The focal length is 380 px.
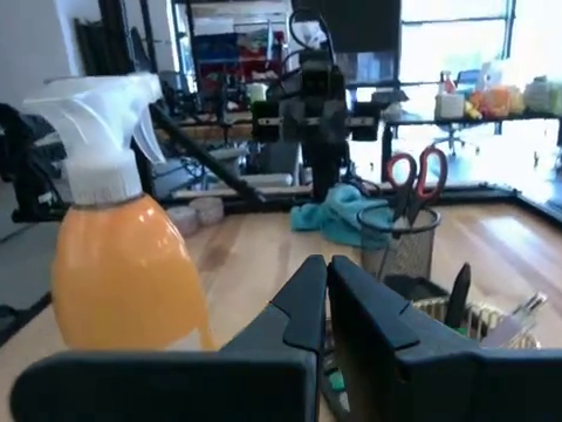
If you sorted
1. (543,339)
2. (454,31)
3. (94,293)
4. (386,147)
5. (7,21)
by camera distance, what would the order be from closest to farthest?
1. (94,293)
2. (543,339)
3. (386,147)
4. (7,21)
5. (454,31)

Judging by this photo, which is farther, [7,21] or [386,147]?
[7,21]

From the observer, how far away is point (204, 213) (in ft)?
2.30

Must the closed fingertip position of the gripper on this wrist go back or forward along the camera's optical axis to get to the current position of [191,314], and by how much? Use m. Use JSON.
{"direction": "forward", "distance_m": 0.101}

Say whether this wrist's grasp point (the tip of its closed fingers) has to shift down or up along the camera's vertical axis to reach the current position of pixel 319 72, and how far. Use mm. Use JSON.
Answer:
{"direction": "up", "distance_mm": 223}

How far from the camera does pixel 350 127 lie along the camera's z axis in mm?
568

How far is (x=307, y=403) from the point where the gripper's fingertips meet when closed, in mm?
74

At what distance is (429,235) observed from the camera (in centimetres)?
39.6

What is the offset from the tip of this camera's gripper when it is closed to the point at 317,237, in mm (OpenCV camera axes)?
(46, 24, 516)

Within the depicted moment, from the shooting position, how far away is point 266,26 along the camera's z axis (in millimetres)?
3566

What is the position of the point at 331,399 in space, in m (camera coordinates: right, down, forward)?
(0.040, 0.144, 0.290)

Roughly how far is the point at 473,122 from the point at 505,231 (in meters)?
1.65

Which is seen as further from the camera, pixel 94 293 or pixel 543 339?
pixel 543 339

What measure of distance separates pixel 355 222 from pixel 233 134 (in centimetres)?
161.6

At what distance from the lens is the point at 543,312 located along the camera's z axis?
389 millimetres

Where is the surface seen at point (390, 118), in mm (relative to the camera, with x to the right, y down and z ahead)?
(630, -527, 2155)

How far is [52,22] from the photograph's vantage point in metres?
2.98

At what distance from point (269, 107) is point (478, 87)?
6.236ft

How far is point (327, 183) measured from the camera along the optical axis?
2.364 ft

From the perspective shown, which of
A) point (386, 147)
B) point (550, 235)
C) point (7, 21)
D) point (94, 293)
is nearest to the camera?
point (94, 293)

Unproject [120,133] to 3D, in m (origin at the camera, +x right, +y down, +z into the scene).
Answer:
(-0.080, -0.039, 0.194)

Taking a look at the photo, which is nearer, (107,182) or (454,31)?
(107,182)

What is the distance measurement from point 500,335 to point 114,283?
214mm

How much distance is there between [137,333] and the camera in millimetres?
190

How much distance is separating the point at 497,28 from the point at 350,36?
1.52 m

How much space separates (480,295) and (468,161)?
340.3 cm

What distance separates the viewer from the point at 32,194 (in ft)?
2.62
